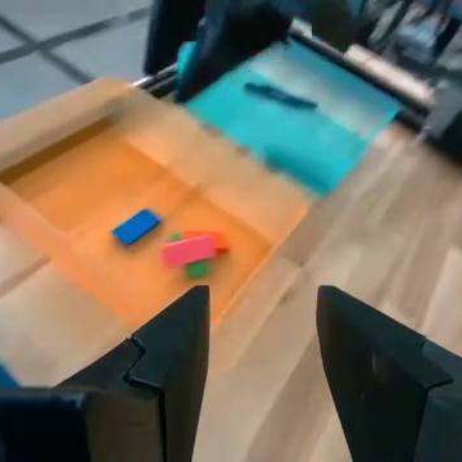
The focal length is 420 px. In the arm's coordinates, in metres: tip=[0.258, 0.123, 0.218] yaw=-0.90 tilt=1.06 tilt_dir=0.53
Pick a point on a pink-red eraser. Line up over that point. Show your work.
Pink-red eraser: at (191, 248)
Spot straight below the gripper: below the image
Error right in the image ≈ 0.004 m
Error up in the image ≈ 0.182 m
Image right, in the arm's axes = (cos(yaw), sin(yaw)) = (cos(-0.90), sin(-0.90)) = (0.622, -0.783)
Image up, in the arm's axes = (-sin(yaw), cos(yaw)) = (0.783, 0.622)
Move = error right * image right + error up * image up = 0.004 * (0.622, -0.783) + 0.182 * (0.783, 0.622) = (0.145, 0.110) m
New position = tip + move = (0.258, 0.123) + (0.145, 0.110) = (0.403, 0.233) m
Length of the move = sqrt(0.145^2 + 0.110^2) = 0.182 m
Lined up already (within 0.02 m)? 0.182 >= 0.02, so no
